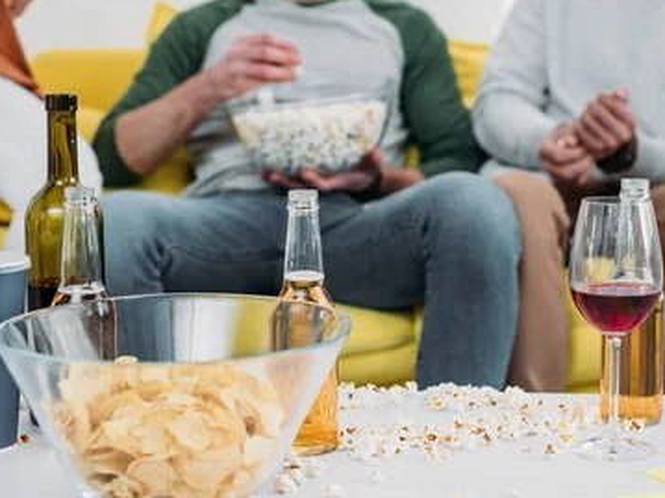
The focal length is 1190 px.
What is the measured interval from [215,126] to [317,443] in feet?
4.42

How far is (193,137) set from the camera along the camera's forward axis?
2335 mm

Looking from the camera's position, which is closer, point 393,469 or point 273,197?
point 393,469

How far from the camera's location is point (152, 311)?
1.01 metres

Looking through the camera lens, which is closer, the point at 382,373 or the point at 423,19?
the point at 382,373

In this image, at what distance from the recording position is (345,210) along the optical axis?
208 centimetres

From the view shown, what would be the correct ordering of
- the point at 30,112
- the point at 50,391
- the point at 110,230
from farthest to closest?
the point at 30,112 > the point at 110,230 > the point at 50,391

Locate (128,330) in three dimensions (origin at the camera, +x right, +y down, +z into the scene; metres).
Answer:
(-0.17, 0.07, 1.00)

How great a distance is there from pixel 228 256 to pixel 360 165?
0.95ft

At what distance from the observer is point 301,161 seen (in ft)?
6.78

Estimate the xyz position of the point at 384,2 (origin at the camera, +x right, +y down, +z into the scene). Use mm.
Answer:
(108, -516, 2472)

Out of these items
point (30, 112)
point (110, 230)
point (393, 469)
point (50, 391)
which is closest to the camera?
point (50, 391)

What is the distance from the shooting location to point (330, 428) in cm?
106

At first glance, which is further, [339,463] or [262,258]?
[262,258]

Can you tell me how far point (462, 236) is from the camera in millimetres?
1925

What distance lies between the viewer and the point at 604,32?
2.42 meters

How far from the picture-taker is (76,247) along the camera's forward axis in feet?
3.52

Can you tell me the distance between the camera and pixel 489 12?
2778 millimetres

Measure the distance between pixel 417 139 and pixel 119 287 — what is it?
73cm

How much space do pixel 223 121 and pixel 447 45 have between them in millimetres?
515

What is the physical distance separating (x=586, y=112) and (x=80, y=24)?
1261 mm

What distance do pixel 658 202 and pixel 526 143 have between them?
0.96 feet

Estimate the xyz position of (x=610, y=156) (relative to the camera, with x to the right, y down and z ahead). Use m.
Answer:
(0.52, -0.17, 2.22)
